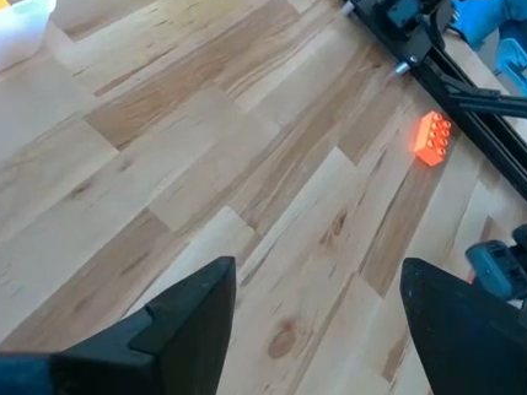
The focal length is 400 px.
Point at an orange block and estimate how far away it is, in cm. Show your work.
Location: (433, 135)
Edges: (426, 164), (437, 113)
Size in pixels = √((437 − 426)² + (164 − 113)²) = 52 px
Real size ≈ 6.7 cm
Depth = focal length × real size ÷ size in pixels = 400 × 6.7 ÷ 52 = 51.5 cm
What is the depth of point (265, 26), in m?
0.432
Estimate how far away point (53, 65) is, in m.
0.304
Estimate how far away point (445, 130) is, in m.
0.497
